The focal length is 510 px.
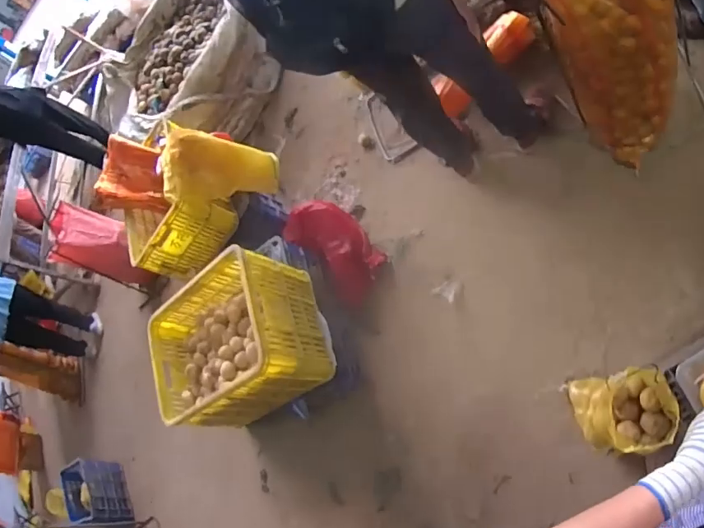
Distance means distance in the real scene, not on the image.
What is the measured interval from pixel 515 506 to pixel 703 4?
4.937ft

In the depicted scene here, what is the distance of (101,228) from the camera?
2.336 metres

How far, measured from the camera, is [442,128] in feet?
4.541

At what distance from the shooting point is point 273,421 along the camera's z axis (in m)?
1.786

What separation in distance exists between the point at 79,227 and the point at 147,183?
2.084 feet

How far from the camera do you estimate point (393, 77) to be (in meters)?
1.159

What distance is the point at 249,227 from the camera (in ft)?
5.742

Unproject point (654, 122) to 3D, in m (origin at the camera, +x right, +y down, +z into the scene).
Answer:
(0.757, -0.365, 1.085)

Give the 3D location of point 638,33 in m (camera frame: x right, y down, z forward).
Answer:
(0.578, -0.494, 0.859)

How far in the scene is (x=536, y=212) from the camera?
1.363 metres

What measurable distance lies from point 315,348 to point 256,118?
1.327 meters

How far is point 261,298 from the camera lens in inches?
50.03

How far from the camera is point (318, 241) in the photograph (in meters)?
1.695

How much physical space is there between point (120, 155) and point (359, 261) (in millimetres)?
1082

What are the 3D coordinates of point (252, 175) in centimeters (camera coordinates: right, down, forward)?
(-35.9, -29.2, 173.3)

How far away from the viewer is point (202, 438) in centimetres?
210.0
